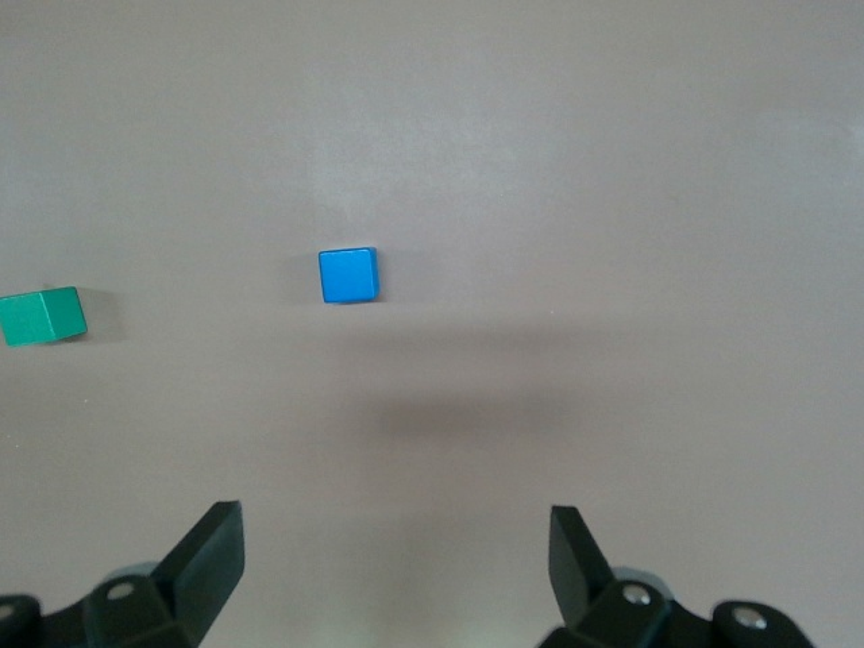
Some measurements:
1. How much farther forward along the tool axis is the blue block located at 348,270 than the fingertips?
34.5 cm
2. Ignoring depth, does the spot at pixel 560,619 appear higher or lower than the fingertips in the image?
lower
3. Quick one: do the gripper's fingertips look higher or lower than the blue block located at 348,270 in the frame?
lower
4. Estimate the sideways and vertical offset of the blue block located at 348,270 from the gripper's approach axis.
left by 6.8 cm and up by 7.3 cm
